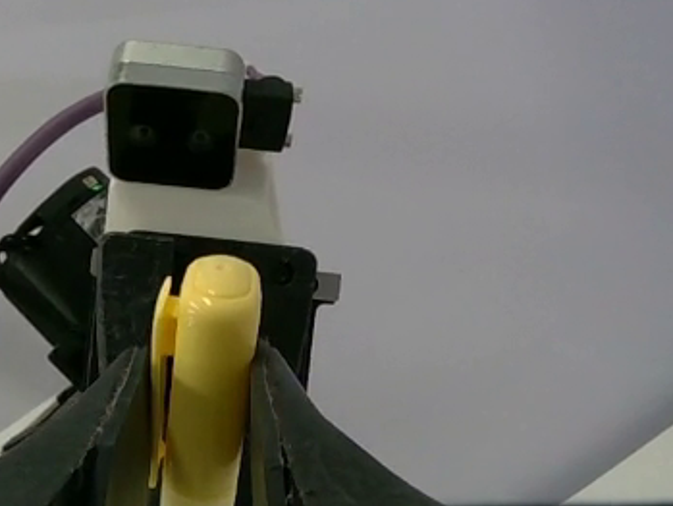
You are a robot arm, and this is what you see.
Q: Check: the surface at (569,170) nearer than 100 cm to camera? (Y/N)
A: Y
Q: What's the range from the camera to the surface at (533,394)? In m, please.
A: approx. 0.743 m
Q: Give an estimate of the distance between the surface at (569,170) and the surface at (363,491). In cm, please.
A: approx. 66.8 cm
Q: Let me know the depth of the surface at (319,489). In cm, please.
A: approx. 8.2 cm
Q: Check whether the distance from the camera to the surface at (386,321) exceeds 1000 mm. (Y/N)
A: N
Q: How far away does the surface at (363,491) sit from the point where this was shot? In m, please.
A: approx. 0.082 m
